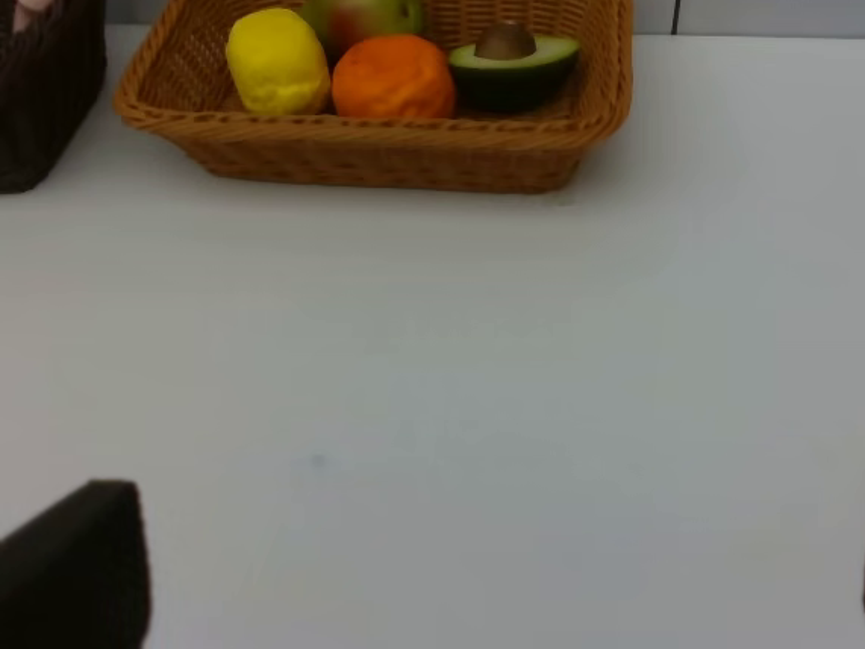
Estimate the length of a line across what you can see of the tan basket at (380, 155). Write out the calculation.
Real size: about 29.6 cm
Opposite edges: (128, 65), (632, 76)
Apparent size = sqrt((632 - 128)^2 + (76 - 65)^2) = 504 px
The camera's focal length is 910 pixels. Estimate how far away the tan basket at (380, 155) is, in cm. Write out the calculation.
Depth = focal length * real size / apparent size = 910 * 29.6 / 504 = 53.4 cm
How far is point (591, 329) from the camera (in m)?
0.489
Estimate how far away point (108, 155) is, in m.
0.604
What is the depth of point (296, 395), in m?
0.467
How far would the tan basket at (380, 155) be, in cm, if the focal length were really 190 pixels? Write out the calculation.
Depth = focal length * real size / apparent size = 190 * 29.6 / 504 = 11.2 cm
